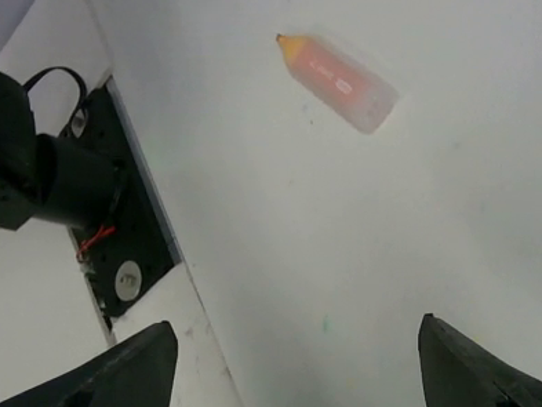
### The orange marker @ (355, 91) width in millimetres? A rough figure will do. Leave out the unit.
29

